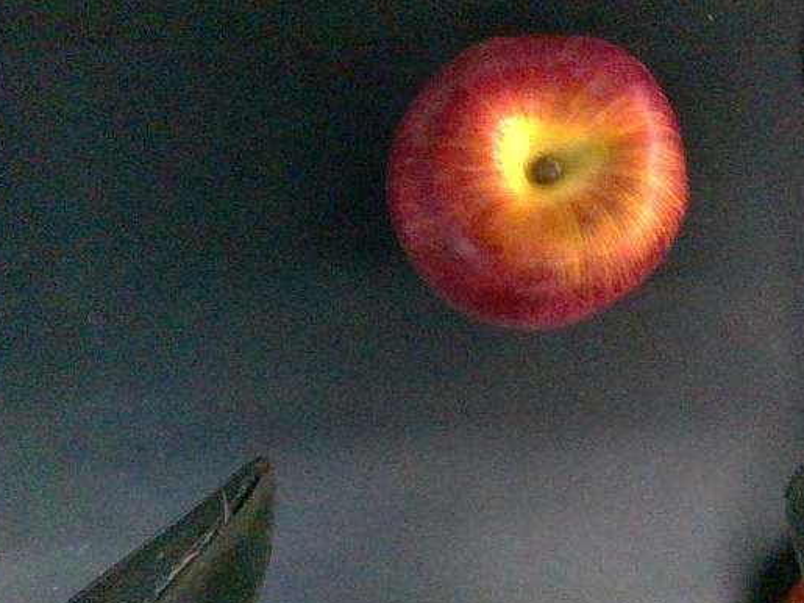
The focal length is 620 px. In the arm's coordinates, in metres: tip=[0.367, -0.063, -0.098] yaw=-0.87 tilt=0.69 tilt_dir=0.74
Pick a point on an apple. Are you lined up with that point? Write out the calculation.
Apple: pixel (536, 185)
Spot straight below the gripper: (510, 466)
Error right in the image ~ 0.004 m
Error up in the image ~ 0.066 m
Image right, in the arm's axes = (cos(yaw), sin(yaw)) = (cos(-0.87), sin(-0.87)) = (0.645, -0.764)
Image up, in the arm's axes = (-sin(yaw), cos(yaw)) = (0.764, 0.645)
Move = error right * image right + error up * image up = 0.004 * (0.645, -0.764) + 0.066 * (0.764, 0.645) = (0.053, 0.040) m
Goal = tip + move = (0.367, -0.063) + (0.053, 0.040) = (0.420, -0.023) m
Distance to move = sqrt(0.053**2 + 0.040**2) = 0.066 m
Lined up (within 0.02 m)? 0.066 >= 0.02, so no
